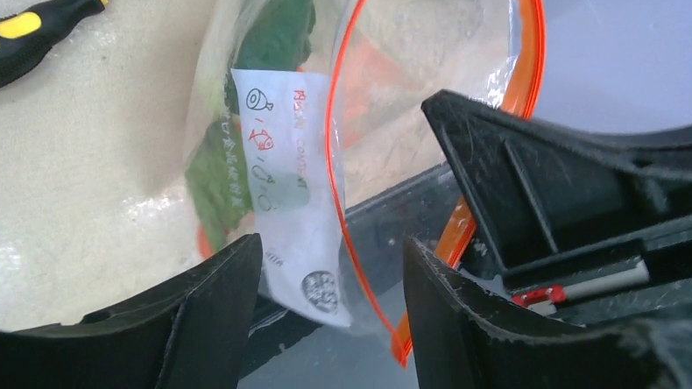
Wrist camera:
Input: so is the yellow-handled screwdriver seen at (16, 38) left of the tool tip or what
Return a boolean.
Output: True
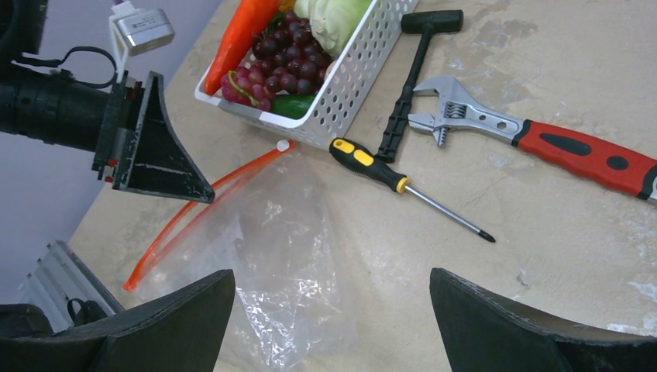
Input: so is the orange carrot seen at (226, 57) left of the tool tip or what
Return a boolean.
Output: True
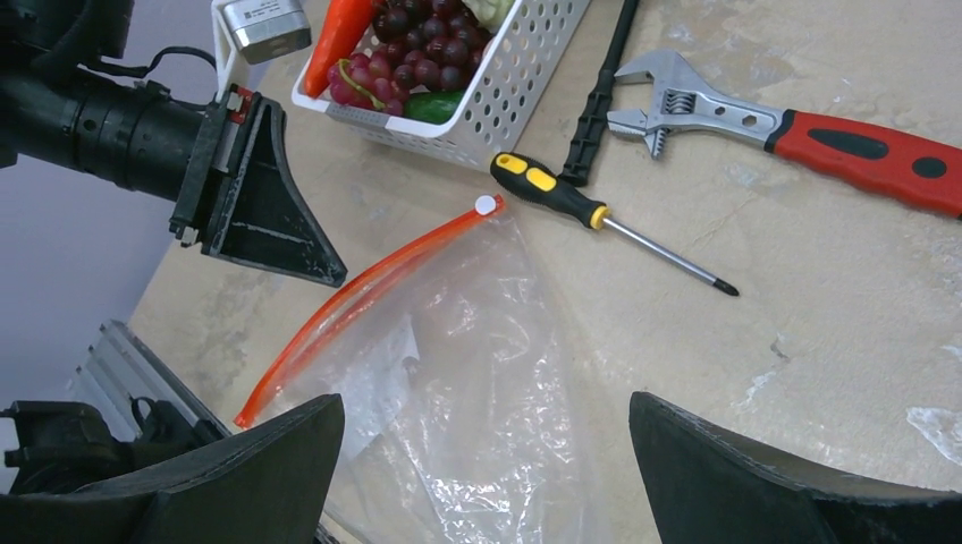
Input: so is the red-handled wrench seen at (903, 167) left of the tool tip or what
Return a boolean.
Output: False
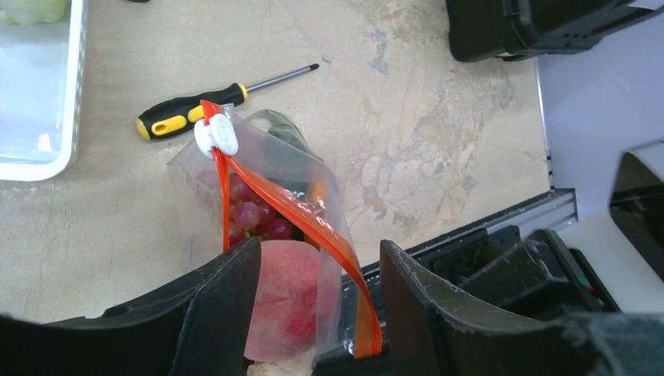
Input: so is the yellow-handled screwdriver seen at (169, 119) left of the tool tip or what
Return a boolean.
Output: True
